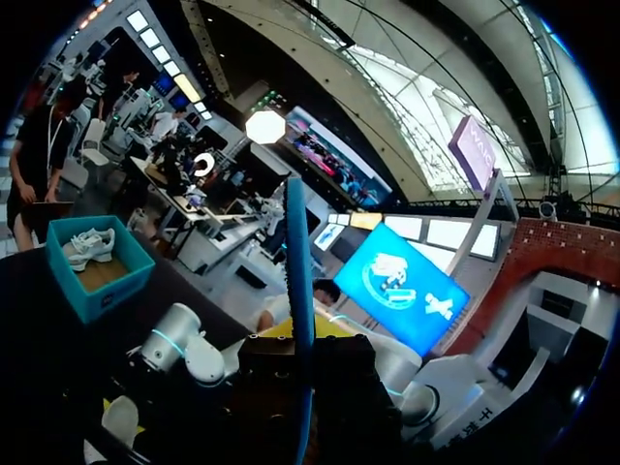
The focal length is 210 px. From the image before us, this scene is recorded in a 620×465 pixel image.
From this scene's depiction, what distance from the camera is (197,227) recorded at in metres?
2.265

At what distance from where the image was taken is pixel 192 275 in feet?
7.636

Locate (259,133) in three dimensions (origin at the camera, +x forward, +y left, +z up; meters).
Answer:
(4.372, 1.178, 2.493)

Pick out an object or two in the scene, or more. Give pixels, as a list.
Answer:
- insole (297, 281)

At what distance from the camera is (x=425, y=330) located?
131.7cm

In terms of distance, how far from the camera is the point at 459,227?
2726mm

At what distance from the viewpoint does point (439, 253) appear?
2.862 m

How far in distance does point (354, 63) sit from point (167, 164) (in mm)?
5092

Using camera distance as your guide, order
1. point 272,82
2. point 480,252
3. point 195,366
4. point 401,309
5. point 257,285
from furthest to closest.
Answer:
point 272,82, point 257,285, point 480,252, point 401,309, point 195,366

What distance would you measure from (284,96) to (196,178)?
3.760m

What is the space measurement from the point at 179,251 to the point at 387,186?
5812 mm

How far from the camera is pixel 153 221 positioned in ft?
7.334

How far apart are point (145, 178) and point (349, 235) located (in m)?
5.479

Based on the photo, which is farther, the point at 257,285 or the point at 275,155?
the point at 275,155

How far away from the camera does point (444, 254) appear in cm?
275.2

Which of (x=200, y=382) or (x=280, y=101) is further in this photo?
(x=280, y=101)

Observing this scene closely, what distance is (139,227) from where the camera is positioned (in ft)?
6.057

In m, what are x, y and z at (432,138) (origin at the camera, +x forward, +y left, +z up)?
(3.909, -3.034, 2.422)
